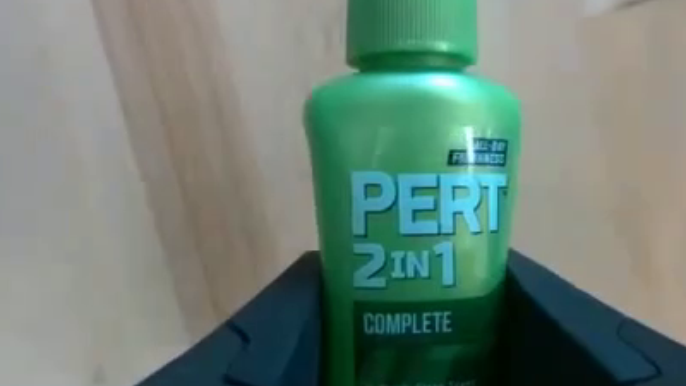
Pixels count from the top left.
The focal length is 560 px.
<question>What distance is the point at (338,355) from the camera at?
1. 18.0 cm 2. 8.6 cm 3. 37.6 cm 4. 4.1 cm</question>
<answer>2</answer>
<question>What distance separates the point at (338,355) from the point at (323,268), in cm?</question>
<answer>1.4 cm</answer>
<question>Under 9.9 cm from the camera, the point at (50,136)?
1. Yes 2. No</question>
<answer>2</answer>
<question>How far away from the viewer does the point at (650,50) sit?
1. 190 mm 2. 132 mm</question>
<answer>2</answer>
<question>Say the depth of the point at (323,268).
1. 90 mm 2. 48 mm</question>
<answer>1</answer>
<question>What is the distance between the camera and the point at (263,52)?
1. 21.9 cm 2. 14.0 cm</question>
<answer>2</answer>
